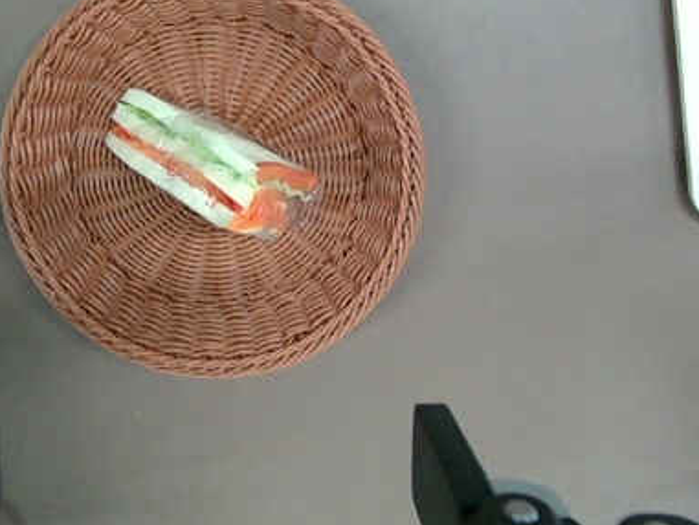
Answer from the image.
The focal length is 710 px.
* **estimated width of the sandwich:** 6 centimetres
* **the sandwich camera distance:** 44 centimetres
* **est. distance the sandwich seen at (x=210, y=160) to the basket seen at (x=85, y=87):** 14 centimetres
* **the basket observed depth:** 51 centimetres
